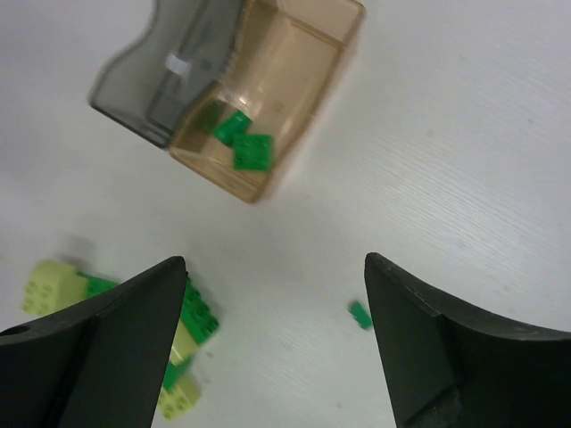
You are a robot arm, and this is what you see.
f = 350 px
I'd like to know the width of the pale yellow-green brick located at 175,401. Measure in mm. -> 25mm, roughly.
